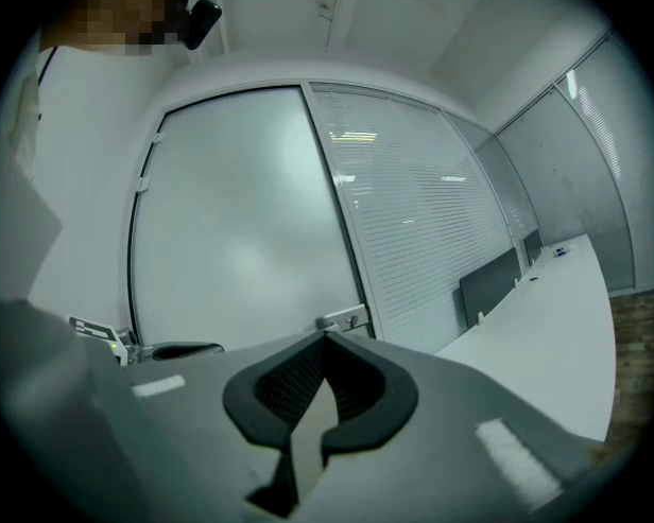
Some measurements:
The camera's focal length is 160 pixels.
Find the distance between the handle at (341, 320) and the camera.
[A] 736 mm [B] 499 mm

B

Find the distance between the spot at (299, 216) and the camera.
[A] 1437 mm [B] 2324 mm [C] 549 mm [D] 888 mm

C

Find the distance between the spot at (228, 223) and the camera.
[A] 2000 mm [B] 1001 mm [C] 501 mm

C

